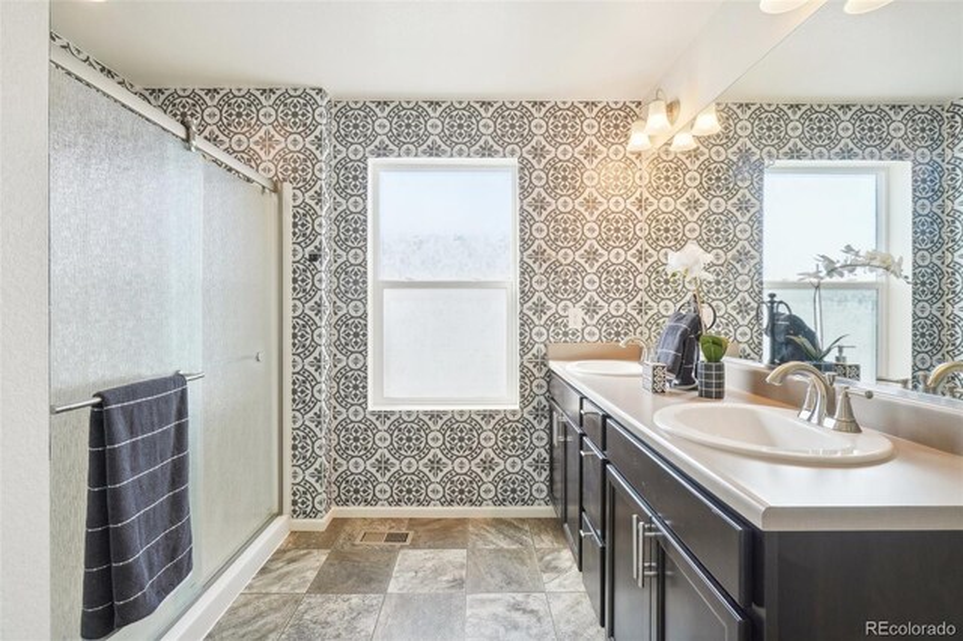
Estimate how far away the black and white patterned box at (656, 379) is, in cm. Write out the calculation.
Endpoints: (654, 361), (654, 393)
True size ≈ 11.3 cm
Apparent size = 393 - 361 = 32 px
Focal length ≈ 480 px
Distance = focal length * true size / apparent size = 480 * 11.3 / 32 = 169.5 cm
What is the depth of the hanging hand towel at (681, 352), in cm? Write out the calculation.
Endpoints: (685, 309), (675, 385)
True size ≈ 29.0 cm
Apparent size = sqrt((685 - 675)^2 + (385 - 309)^2) = 77 px
Distance = focal length * true size / apparent size = 480 * 29.0 / 77 = 180.8 cm
